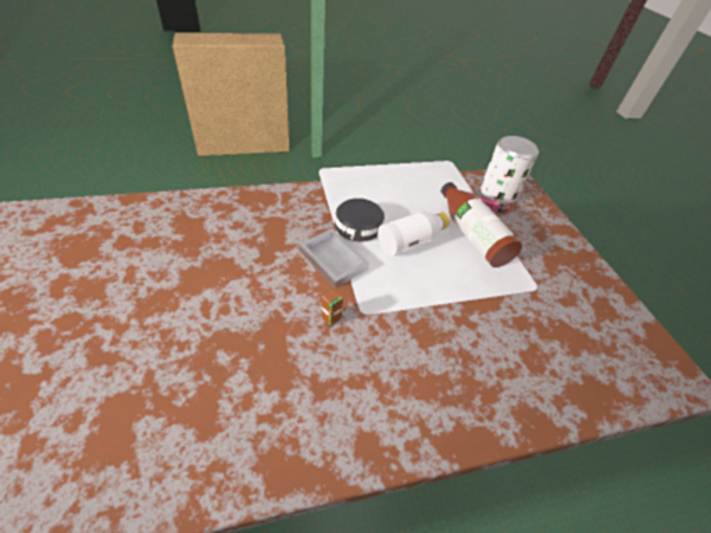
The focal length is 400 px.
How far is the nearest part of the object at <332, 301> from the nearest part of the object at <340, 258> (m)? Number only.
0.042
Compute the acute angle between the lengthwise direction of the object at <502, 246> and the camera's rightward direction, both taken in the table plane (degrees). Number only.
68
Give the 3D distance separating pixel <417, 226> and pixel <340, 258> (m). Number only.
0.134
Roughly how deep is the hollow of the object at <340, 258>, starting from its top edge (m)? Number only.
0.010
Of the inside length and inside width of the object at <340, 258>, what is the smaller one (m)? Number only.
0.053
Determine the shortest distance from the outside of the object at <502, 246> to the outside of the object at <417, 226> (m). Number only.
0.020
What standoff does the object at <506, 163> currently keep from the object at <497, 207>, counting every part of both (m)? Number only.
0.017
